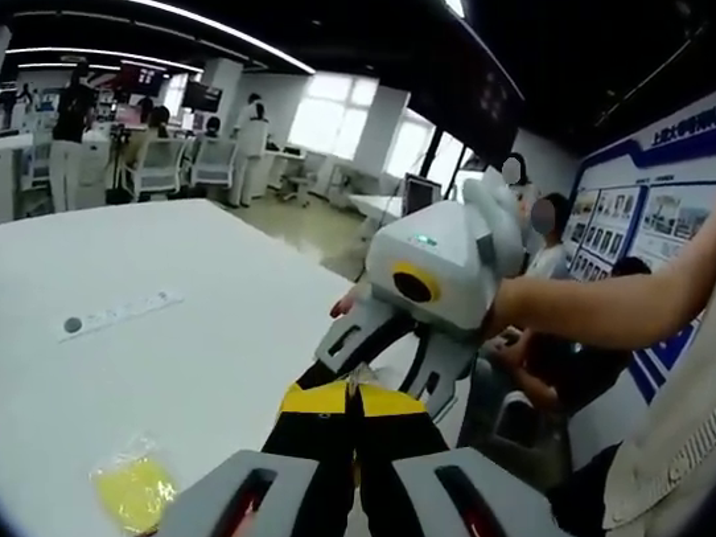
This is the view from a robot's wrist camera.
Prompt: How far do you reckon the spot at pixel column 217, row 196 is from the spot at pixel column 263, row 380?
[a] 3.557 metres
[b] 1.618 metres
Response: a

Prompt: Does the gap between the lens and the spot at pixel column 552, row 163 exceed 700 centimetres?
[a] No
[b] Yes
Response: a

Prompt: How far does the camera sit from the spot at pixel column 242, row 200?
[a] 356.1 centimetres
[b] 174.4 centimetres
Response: a

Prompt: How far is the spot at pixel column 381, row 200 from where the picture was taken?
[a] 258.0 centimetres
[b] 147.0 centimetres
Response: a

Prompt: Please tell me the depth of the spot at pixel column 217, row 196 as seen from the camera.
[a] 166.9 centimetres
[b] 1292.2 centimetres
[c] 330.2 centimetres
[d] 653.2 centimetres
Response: c

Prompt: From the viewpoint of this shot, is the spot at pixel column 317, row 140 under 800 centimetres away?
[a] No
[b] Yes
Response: b

